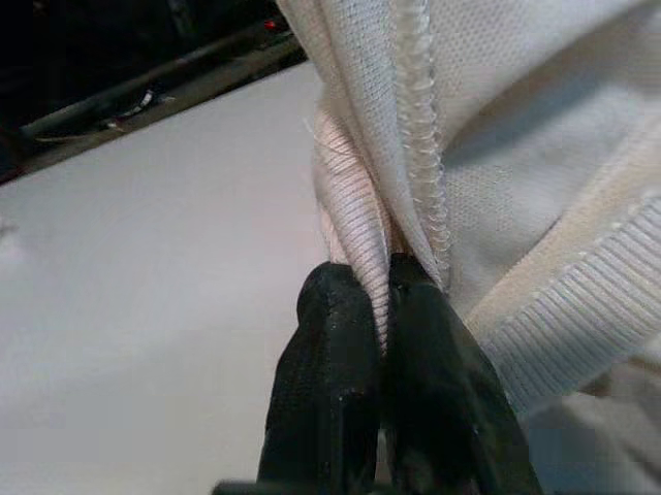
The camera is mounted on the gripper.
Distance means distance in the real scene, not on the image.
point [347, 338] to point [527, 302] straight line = 4.0 cm
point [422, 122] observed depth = 6.9 cm
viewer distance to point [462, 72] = 6.8 cm
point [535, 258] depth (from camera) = 8.2 cm
